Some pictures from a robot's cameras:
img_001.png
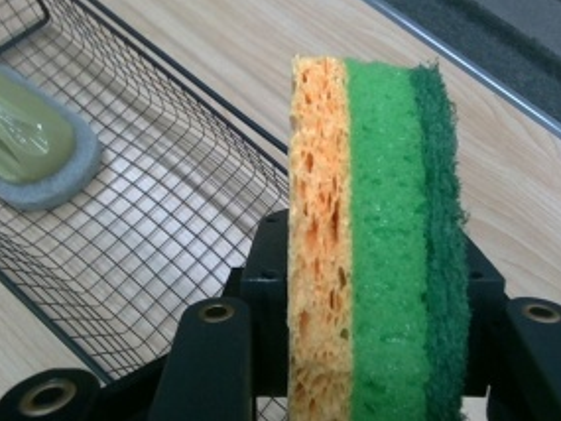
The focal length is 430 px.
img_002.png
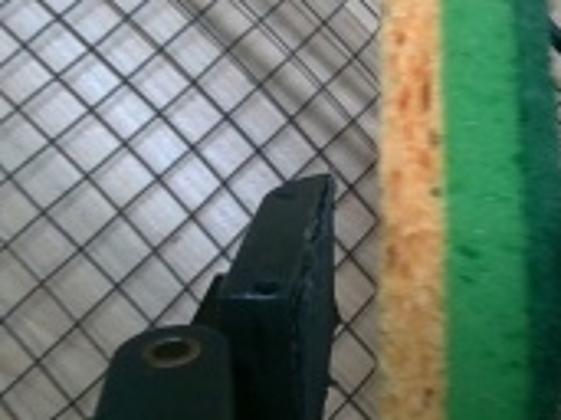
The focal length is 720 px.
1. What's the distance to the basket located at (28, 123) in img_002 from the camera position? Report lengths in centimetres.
Approx. 20.2 cm.
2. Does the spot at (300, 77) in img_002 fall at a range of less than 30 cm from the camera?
Yep.
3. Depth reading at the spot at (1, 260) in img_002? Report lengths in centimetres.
Approx. 19.4 cm.
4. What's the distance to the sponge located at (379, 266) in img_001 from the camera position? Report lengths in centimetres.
Approx. 6.3 cm.
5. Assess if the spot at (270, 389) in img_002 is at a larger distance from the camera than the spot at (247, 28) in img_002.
Nope.
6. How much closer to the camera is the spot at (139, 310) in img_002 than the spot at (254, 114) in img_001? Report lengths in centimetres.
17.1 cm.
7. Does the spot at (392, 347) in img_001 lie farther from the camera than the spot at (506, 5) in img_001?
Nope.
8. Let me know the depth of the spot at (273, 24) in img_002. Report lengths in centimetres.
Approx. 20.8 cm.
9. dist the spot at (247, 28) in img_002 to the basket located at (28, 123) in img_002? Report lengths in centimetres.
Approx. 6.5 cm.
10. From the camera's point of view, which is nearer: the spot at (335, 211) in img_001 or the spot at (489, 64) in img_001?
The spot at (335, 211) in img_001.
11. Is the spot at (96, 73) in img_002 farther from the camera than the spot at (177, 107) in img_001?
Nope.
